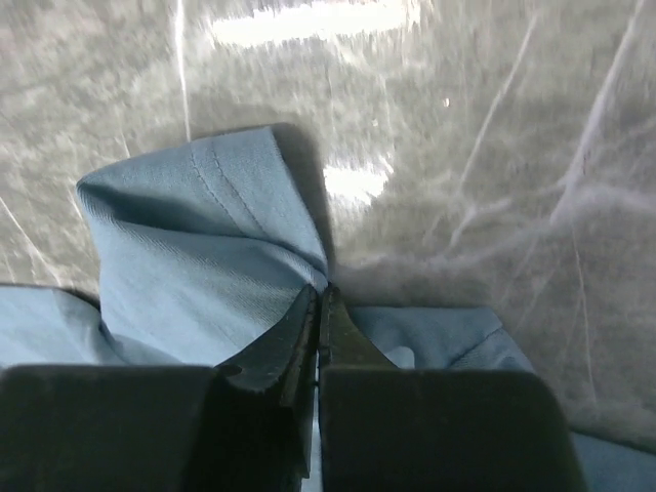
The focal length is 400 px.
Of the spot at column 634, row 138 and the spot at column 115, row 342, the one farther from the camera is the spot at column 115, row 342.
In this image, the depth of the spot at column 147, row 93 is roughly 138 mm.
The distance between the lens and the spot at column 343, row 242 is 136 mm.
